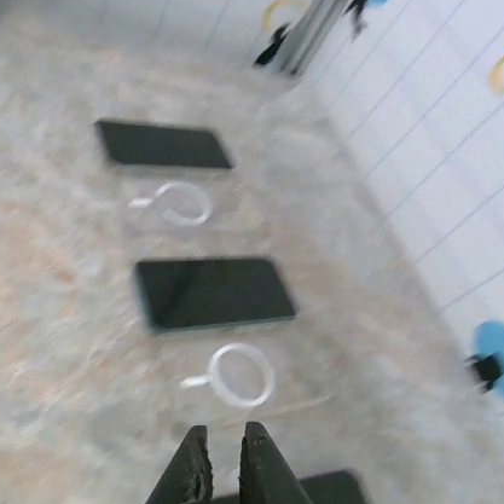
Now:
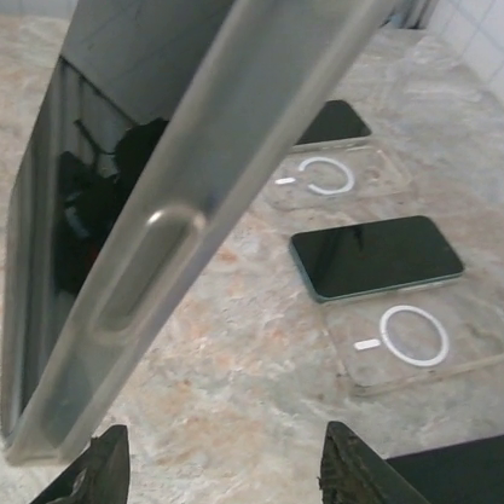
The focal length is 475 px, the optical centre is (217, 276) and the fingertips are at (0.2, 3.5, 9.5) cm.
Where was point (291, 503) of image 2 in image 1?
out of view
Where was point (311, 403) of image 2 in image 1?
[128, 440]
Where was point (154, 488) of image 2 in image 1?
out of view
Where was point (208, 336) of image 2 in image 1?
[27, 362]
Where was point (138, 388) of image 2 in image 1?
out of view
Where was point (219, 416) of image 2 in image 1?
[23, 452]
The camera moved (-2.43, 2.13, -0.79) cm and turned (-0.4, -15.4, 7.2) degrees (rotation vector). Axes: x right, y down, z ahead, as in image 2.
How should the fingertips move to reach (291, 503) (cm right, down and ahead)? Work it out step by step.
Match in image 1: out of view, so can't triangulate
Depth by eye ~ 28.5 cm
Right of the camera ~ 4.5 cm
Down from the camera ~ 13.8 cm
Offset = (right, down, depth) - fingertips = (4.5, 13.8, 28.5) - (0.2, 3.5, 9.5) = (4.3, 10.3, 19.0) cm
Is that point where the fingertips would close? no
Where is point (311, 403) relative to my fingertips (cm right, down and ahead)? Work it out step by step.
Match in image 1: (128, 440)
Lens distortion: small
With the camera's turn undone = (128, 440) rotated by (0.4, 15.4, -7.2) degrees = (277, 437)
Disparity in x = 277 - 311 = -34 px
Pixels from centre = 277 - 217 = 60 px
Depth = (focal length * move right - pixels from centre * move ahead) / disparity = (475 * (-2.43) - 60 * (-0.79)) / (-34) = (-1154.25 - (-47.4)) / (-34) = -1106.85 / (-34) = 32.6 cm
Right of the camera = (x - centre x) * depth / focal length = (311 - 217) * 32.6 / 475 = 6.5 cm
Down from the camera = (y - centre y) * depth / focal length = (403 - 276) * 32.6 / 475 = 8.7 cm
Offset = (right, down, depth) - fingertips = (6.5, 8.7, 32.6) - (0.2, 3.5, 9.5) = (6.3, 5.2, 23.1) cm
Is that point where the fingertips would close? no
